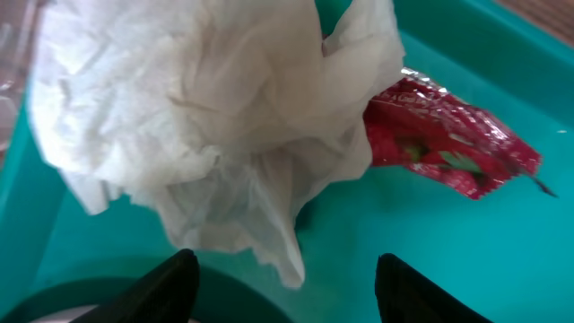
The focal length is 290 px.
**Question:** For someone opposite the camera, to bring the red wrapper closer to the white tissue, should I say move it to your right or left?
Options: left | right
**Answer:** right

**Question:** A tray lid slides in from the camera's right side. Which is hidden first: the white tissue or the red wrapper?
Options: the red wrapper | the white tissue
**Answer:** the red wrapper

